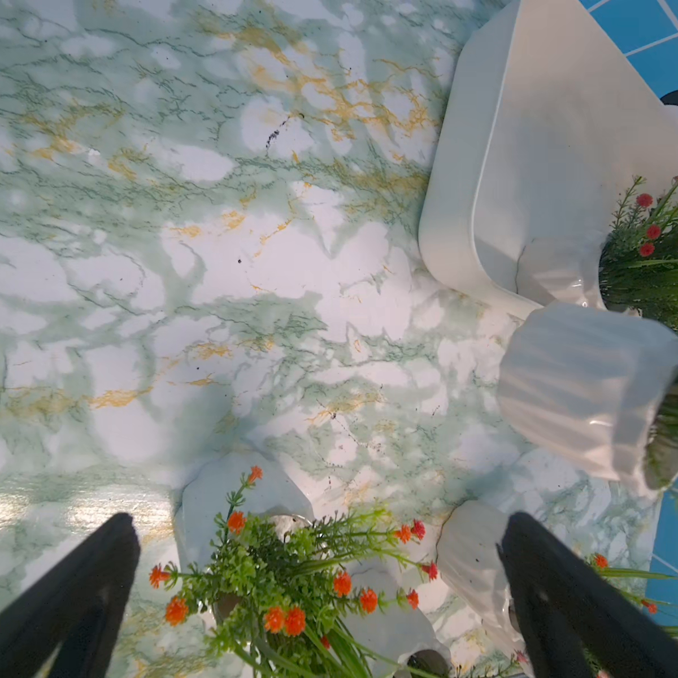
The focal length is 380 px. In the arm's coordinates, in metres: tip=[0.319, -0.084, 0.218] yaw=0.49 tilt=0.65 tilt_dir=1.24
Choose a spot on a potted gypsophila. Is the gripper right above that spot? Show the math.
Potted gypsophila: pixel (300, 622)
Spot straight below the gripper: (175, 383)
Gap right in the picture ≈ 0.018 m
Gap up in the picture ≈ -0.060 m
Picture right, in the arm's axes = (cos(yaw), sin(yaw)) = (cos(0.49), sin(0.49)) = (0.882, 0.471)
Picture up, in the arm's axes = (-sin(yaw), cos(yaw)) = (-0.471, 0.882)
Move = gap right × picture right + gap up × picture up = 0.018 × (0.882, 0.471) + (-0.060) × (-0.471, 0.882) = (0.044, -0.044) m
Goal = tip + move = (0.319, -0.084) + (0.044, -0.044) = (0.363, -0.128) m
Length of the move = √(0.044² + (-0.044)²) = 0.062 m
Lined up (within 0.02 m)? 0.062 ≥ 0.02, so no
